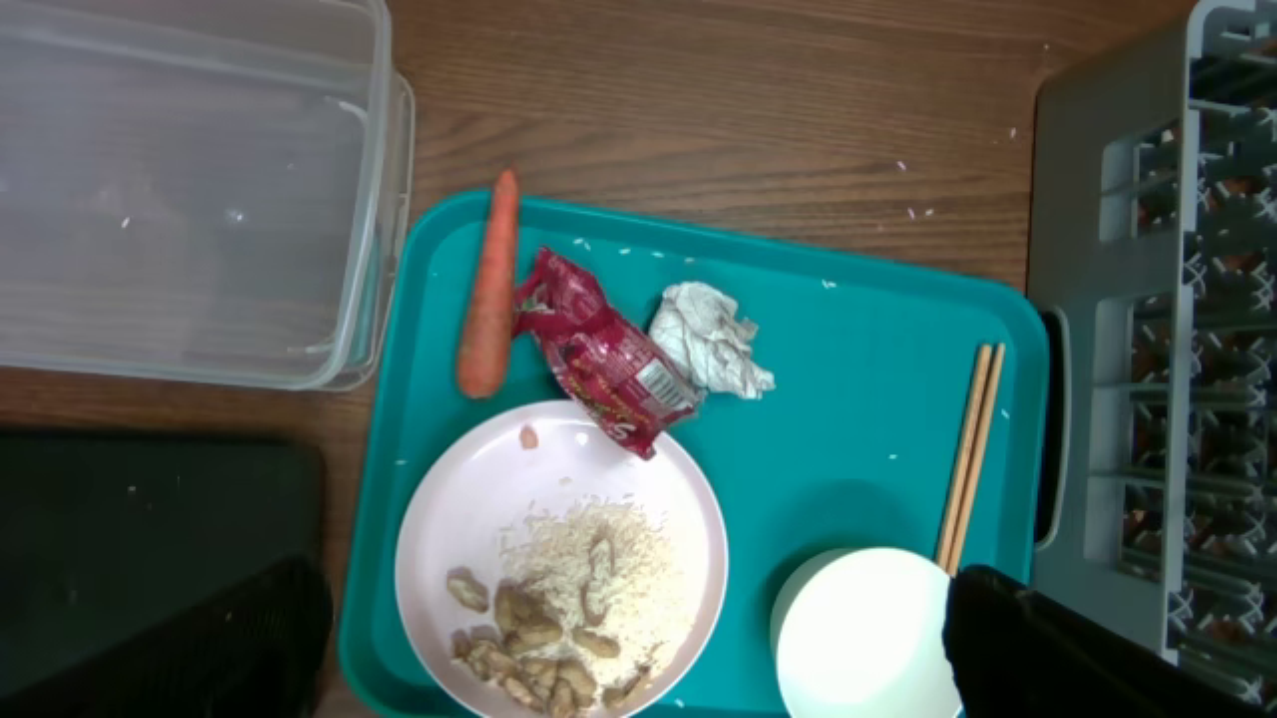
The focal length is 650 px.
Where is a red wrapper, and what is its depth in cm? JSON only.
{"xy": [613, 369], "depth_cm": 37.3}
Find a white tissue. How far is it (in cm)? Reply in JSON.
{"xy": [699, 332], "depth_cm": 36.4}
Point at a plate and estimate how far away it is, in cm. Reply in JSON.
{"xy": [493, 481], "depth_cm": 37.5}
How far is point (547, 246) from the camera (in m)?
0.390
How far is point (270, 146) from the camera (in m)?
0.368
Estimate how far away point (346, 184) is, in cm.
37.4
